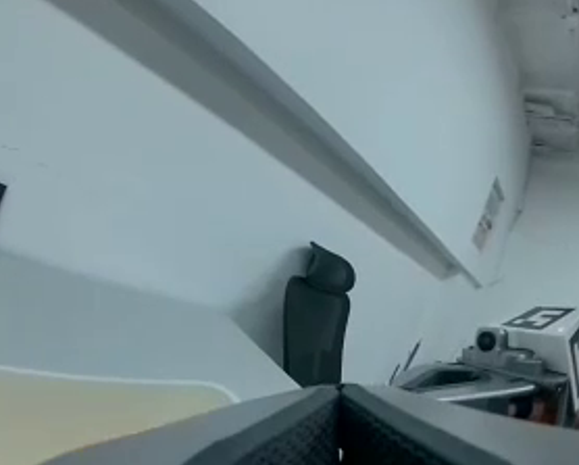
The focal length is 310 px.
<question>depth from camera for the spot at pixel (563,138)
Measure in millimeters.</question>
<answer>About 2187 millimeters</answer>
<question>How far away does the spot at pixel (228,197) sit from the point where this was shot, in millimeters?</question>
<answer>About 995 millimeters</answer>
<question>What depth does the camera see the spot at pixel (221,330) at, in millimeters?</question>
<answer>About 908 millimeters</answer>
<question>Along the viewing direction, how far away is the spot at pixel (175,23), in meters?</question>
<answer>About 0.743 meters</answer>
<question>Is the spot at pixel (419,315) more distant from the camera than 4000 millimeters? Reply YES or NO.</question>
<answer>NO</answer>
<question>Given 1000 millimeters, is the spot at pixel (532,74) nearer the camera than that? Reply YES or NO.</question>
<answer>NO</answer>
